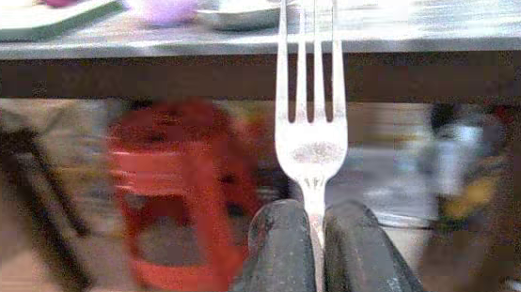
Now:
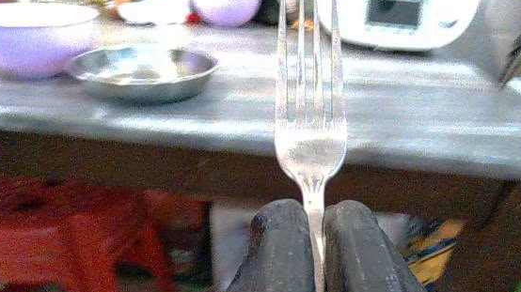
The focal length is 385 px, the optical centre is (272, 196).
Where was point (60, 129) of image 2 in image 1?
[194, 52]
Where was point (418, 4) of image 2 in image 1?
out of view
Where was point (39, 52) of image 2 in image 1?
[171, 3]
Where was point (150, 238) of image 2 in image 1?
[242, 170]
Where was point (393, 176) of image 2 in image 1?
[437, 64]
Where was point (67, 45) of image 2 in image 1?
out of view
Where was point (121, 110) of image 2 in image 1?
[232, 35]
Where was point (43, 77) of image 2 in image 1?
[173, 24]
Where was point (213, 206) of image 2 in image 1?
hidden
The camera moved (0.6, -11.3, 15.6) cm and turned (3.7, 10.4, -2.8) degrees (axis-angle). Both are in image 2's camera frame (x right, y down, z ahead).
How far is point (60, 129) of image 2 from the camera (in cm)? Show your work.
Same point in image 1: (194, 52)
Lens distortion: small
With the camera's turn undone = (194, 52) rotated by (-3.7, -10.4, 2.8) degrees = (127, 67)
Shift in x = 127 - 60 = 67 px
Pixels from centre = 127 - 272 = -145 px
Depth = (focal length × move right - pixels from centre × move ahead) / shift = (385 × 0.6 - (-145) × 15.6) / 67 = (231 - (-2262)) / 67 = 2493 / 67 = 37.2 cm
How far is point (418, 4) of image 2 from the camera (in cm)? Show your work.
Same point in image 1: out of view, so can't triangulate
Estimated depth ≈ 67.2 cm
